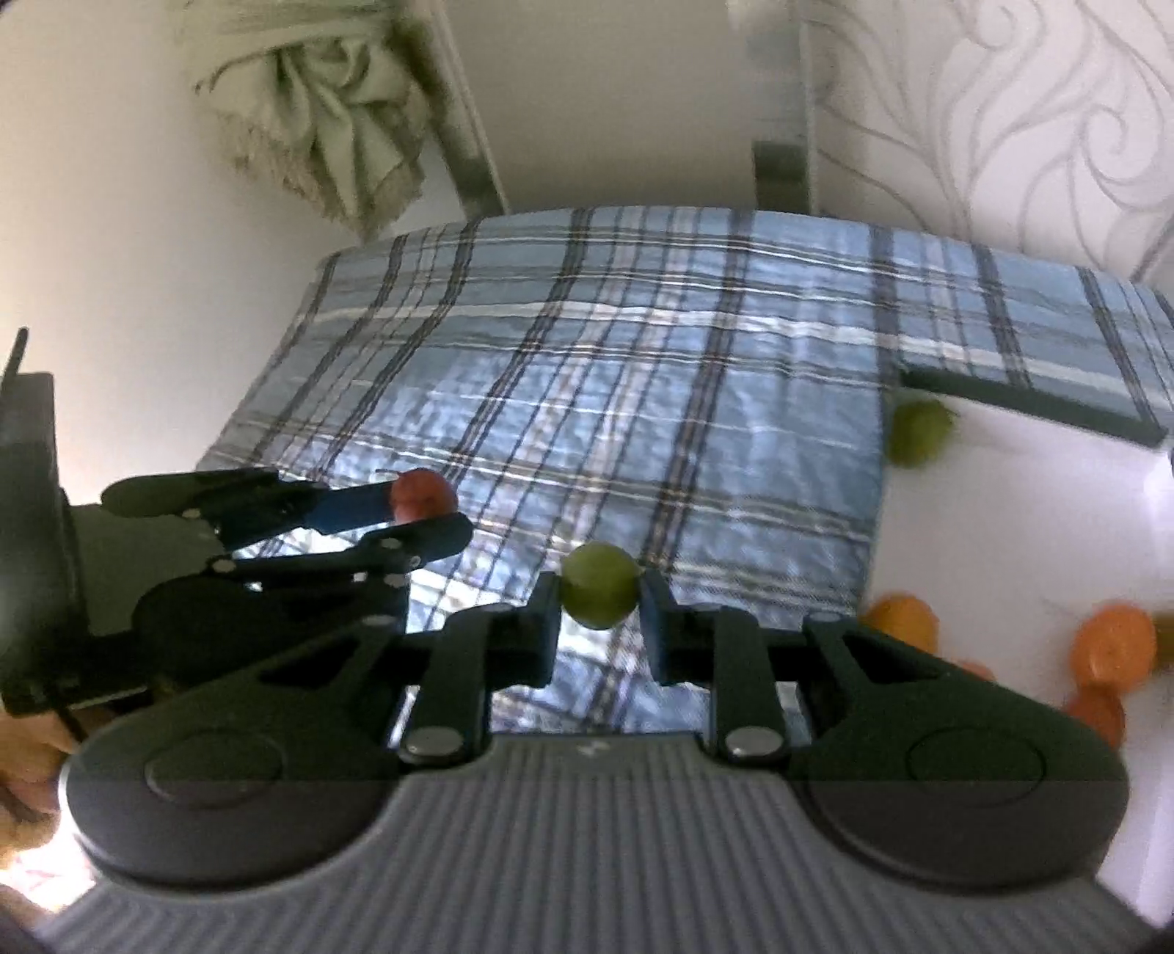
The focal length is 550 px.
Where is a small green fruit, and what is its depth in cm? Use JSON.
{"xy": [599, 593], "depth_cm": 13.4}
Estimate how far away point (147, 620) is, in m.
0.103
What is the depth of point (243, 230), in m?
0.459
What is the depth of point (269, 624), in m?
0.121
